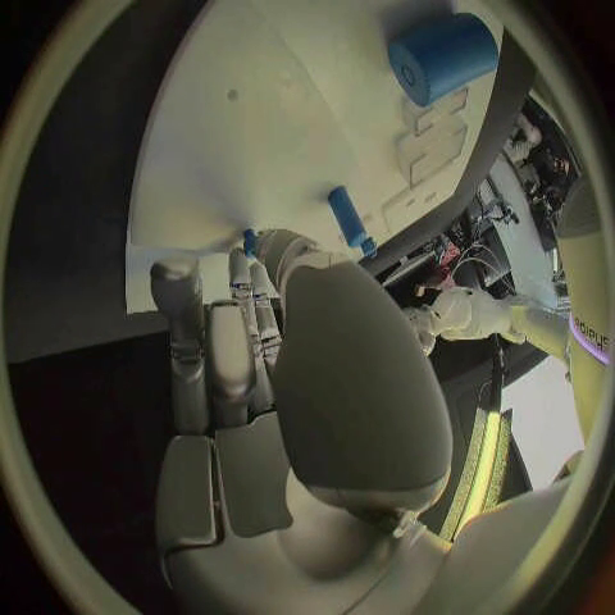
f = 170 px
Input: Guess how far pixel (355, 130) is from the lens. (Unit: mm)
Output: 87 millimetres
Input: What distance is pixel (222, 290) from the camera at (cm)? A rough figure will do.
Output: 19 centimetres
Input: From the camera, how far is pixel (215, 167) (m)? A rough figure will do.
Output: 0.07 metres
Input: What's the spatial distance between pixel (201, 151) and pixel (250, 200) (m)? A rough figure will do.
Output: 0.04 metres
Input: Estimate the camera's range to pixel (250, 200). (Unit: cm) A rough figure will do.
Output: 10 centimetres
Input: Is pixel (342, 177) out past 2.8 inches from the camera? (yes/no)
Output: yes
